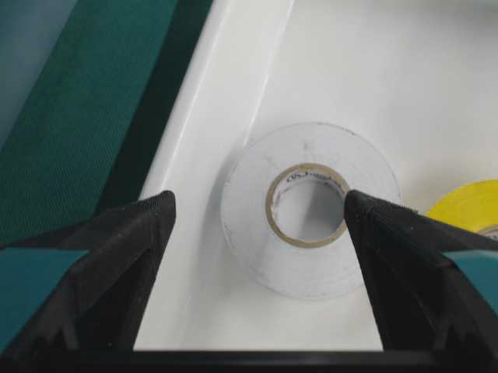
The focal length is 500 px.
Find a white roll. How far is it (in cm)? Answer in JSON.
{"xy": [288, 186], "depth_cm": 22.5}
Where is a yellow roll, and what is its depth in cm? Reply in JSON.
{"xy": [469, 207], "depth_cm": 20.0}
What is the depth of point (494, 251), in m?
0.10
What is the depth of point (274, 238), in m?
0.21
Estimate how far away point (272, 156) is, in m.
0.22
